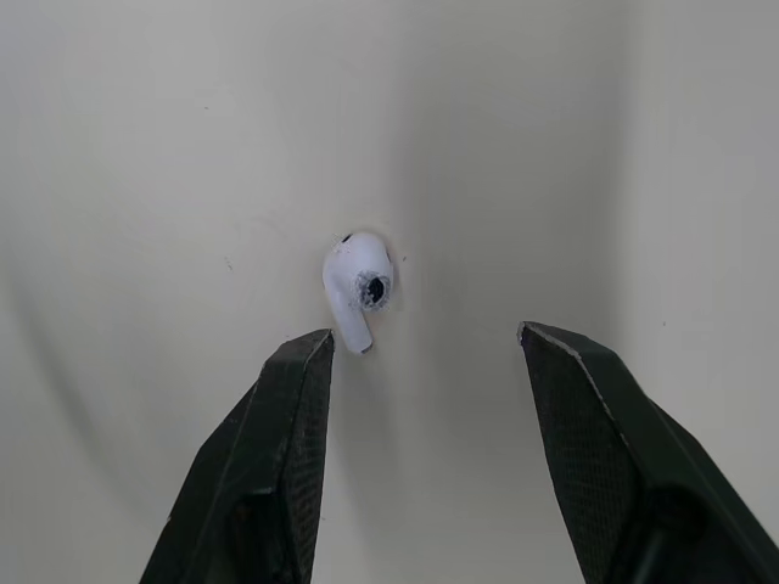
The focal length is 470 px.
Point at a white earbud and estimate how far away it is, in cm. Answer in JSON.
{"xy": [358, 270], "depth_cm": 11.2}
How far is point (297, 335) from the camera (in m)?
0.121
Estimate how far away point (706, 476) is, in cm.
6.2
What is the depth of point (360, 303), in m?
0.115
